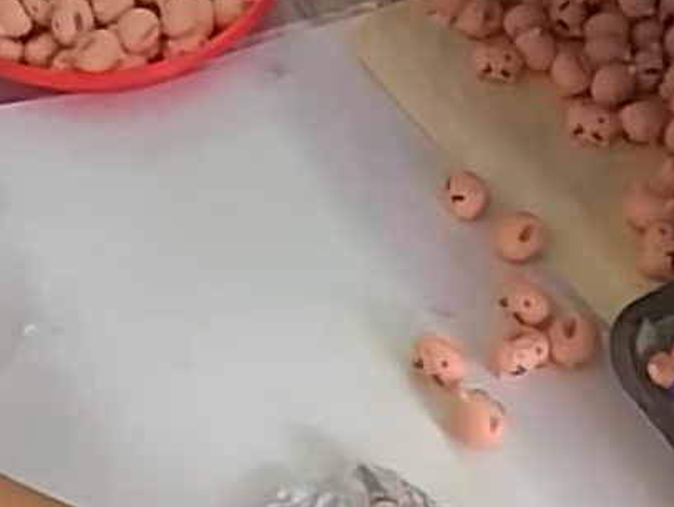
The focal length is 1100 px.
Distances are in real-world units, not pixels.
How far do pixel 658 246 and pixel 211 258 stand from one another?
0.244 meters

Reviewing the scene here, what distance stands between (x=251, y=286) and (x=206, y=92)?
160 millimetres

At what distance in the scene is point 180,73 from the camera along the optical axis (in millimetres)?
700

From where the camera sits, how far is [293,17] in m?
0.760

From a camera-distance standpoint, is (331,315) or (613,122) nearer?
(331,315)

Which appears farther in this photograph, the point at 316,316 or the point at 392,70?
the point at 392,70

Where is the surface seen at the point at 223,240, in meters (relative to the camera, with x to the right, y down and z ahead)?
(-0.064, -0.007, 0.615)

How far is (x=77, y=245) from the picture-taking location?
59.6cm

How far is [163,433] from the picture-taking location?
1.859 feet

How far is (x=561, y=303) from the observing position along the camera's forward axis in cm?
61.2

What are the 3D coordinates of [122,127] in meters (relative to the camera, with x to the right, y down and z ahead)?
(-0.133, -0.078, 0.671)

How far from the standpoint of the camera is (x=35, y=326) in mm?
576

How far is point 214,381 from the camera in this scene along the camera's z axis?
0.568 m

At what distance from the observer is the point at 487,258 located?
62.4 centimetres

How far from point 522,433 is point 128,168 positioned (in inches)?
10.55

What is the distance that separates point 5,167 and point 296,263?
178 millimetres

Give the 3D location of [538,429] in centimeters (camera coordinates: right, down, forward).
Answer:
(10.3, 9.0, 56.6)

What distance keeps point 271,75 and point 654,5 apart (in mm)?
252

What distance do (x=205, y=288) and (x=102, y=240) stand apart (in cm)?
6.4

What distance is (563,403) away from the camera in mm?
569

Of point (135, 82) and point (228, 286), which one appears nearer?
point (228, 286)
